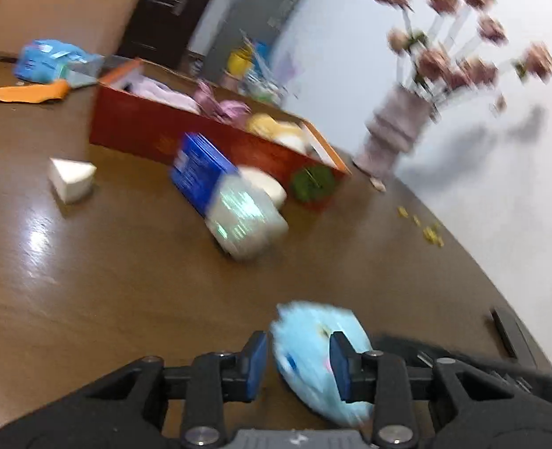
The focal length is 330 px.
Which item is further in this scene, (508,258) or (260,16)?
(260,16)

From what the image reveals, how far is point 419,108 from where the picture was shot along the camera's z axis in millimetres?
698

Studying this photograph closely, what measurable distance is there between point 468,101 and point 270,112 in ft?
2.083

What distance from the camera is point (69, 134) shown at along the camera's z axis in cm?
33.1

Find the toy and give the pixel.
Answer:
(315, 361)

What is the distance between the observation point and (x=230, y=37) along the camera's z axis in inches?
107.91

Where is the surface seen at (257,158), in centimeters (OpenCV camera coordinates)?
(-2.2, -7.8, 38.7)

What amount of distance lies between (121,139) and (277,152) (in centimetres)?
18.4

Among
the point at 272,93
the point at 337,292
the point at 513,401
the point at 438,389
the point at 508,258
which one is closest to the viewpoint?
the point at 513,401

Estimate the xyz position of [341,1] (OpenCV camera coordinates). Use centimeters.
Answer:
(40.2, -150.6, 182.5)

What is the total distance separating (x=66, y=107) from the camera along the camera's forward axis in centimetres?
38.4

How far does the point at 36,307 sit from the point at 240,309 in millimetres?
147

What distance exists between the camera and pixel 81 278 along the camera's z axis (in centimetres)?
19.3

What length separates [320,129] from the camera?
1.614 m

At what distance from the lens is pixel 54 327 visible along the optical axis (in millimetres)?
155

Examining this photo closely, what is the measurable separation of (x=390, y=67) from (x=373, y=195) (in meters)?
0.867

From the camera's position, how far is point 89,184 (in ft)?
0.886

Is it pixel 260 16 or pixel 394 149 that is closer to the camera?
pixel 394 149
